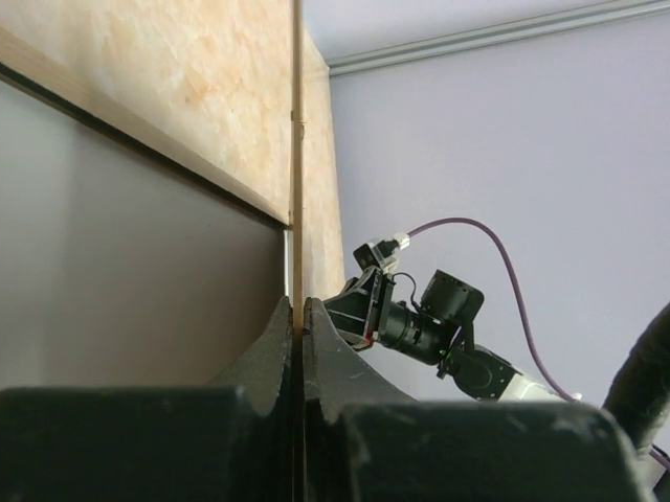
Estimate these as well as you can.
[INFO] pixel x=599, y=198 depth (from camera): 84.4 centimetres
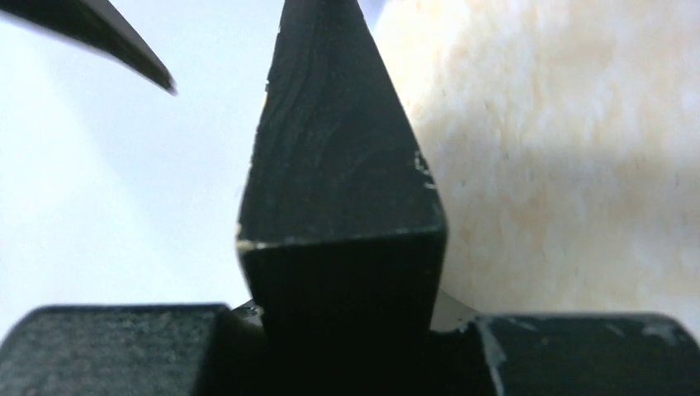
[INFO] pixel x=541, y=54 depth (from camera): 33.3 centimetres
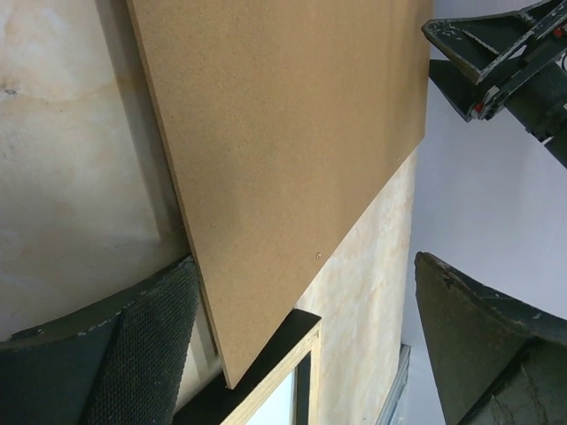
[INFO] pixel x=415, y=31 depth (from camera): 37.8 centimetres
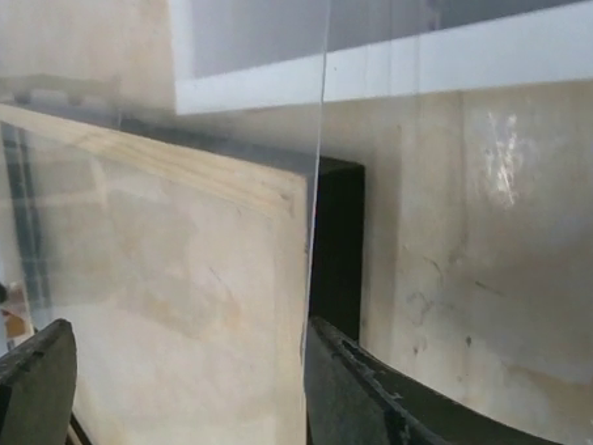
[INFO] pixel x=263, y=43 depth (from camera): 17.8 centimetres
